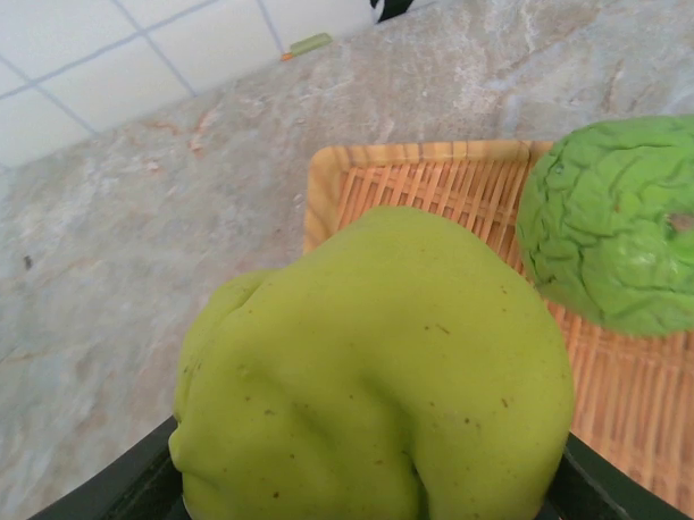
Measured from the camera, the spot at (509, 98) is 22.4 cm away.
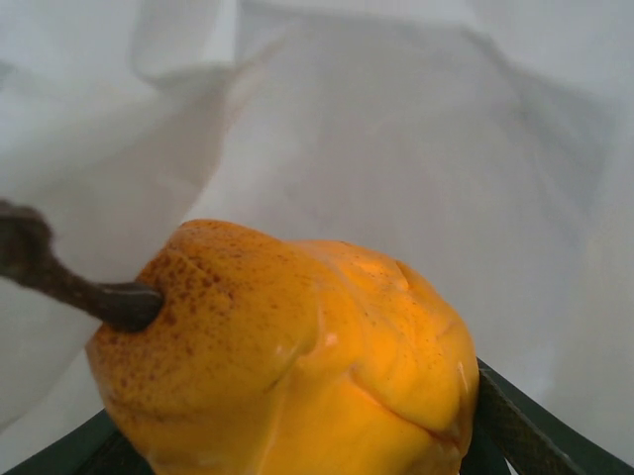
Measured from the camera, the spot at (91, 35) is 20.4 cm away.
